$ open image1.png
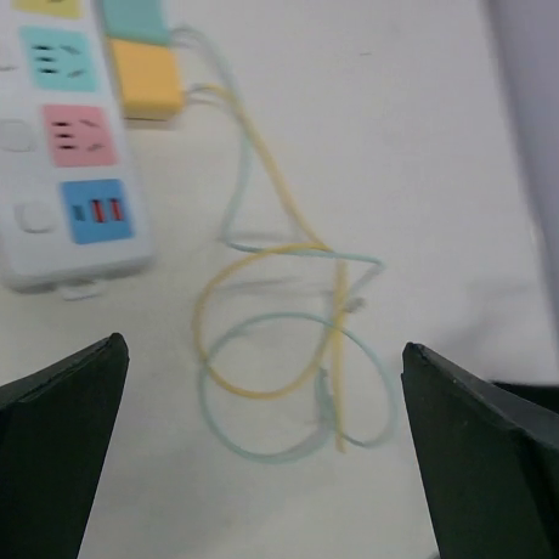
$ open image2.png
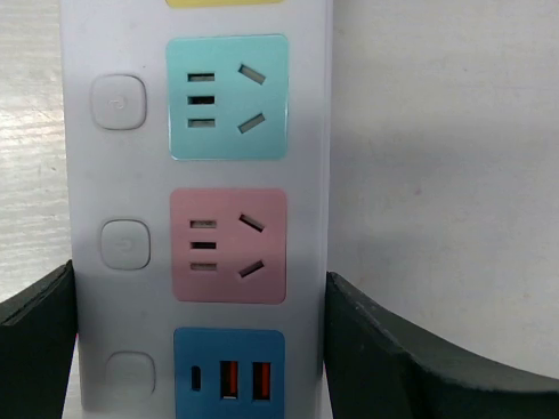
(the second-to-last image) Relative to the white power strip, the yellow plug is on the right in the image.
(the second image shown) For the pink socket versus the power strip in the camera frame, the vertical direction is down.
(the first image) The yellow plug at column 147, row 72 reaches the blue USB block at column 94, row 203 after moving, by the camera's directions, 2 cm to the left, 9 cm down and 3 cm back.
